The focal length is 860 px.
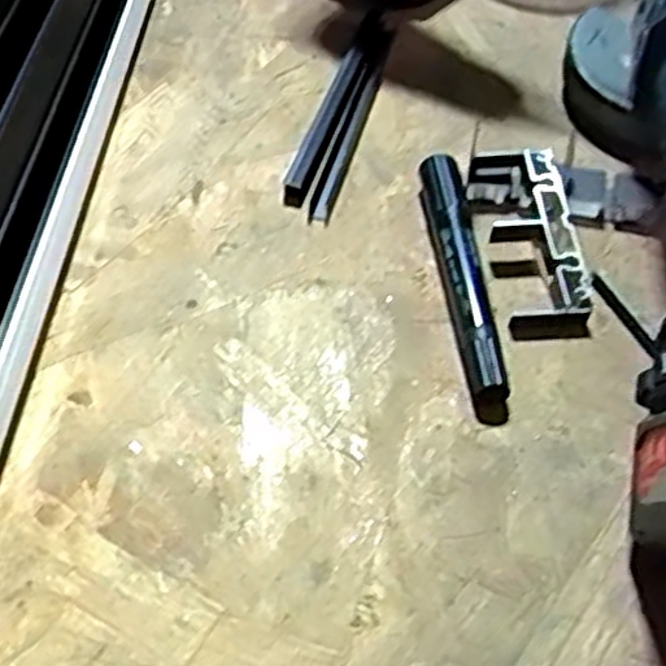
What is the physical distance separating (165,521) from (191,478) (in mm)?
20

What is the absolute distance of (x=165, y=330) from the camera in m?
0.377

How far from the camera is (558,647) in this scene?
0.293 metres

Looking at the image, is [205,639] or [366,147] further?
[366,147]

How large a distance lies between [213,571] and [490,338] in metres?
0.144

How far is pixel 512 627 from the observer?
29.5 centimetres

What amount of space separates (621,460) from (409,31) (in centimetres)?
32.3

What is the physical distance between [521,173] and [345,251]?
0.096m

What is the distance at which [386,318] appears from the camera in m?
0.381

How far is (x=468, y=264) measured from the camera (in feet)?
1.257

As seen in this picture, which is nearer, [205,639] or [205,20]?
[205,639]

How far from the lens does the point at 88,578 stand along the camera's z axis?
0.994ft

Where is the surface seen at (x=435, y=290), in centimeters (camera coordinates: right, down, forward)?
(4.7, -2.0, 39.3)

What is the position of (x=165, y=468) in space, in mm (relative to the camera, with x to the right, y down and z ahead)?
(-65, 52, 332)

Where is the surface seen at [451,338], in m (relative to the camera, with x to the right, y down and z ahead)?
(0.051, 0.002, 0.374)

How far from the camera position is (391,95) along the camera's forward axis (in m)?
0.495

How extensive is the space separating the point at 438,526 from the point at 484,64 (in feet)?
1.048

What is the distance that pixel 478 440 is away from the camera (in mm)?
343

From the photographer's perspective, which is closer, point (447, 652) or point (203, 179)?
point (447, 652)

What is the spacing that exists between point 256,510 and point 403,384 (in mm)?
81

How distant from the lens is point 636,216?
419mm

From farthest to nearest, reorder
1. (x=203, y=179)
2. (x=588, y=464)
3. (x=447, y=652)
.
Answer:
1. (x=203, y=179)
2. (x=588, y=464)
3. (x=447, y=652)

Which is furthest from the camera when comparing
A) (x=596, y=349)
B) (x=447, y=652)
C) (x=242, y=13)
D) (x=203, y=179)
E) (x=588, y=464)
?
(x=242, y=13)
